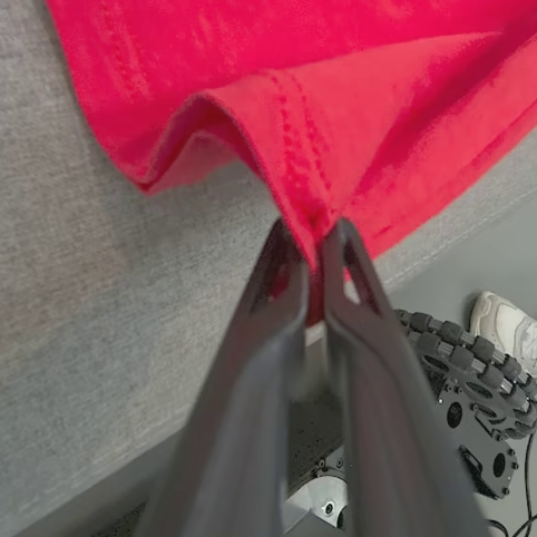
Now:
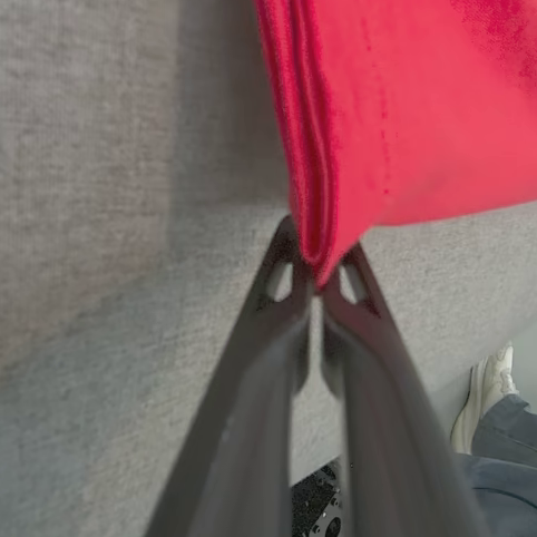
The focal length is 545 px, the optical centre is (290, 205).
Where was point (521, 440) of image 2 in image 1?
out of view
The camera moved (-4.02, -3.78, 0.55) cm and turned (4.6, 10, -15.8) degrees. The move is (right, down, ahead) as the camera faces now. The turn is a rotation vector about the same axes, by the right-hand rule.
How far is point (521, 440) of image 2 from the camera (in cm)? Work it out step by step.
Match in image 1: out of view, so can't triangulate
Estimated depth: about 93.6 cm
